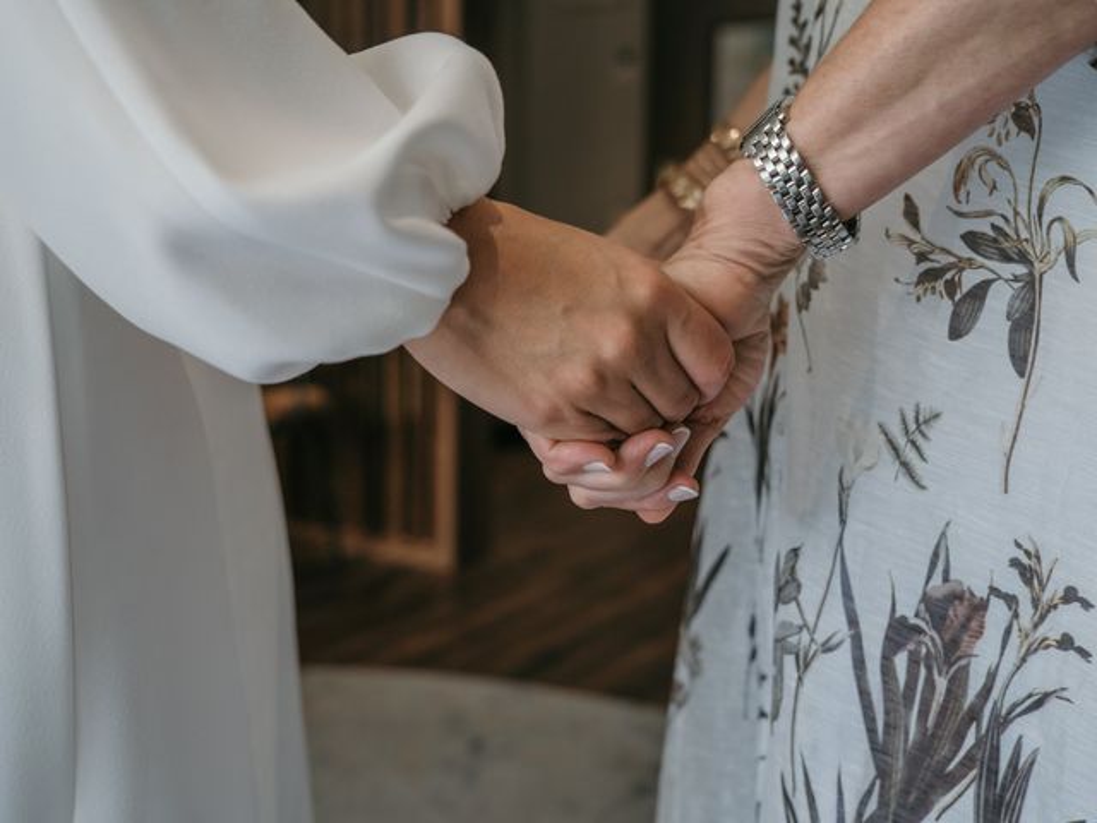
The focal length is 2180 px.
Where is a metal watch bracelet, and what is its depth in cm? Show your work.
Location: (796, 186)
Edges: (758, 119), (837, 252)
Apparent size = √((837 - 758)² + (252 - 119)²) = 155 px
Actual size ≈ 5.8 cm
Distance = focal length · actual size / apparent size = 2180 · 5.8 / 155 = 81.6 cm
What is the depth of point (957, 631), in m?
0.80
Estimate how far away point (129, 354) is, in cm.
82.1
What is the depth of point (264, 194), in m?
0.72
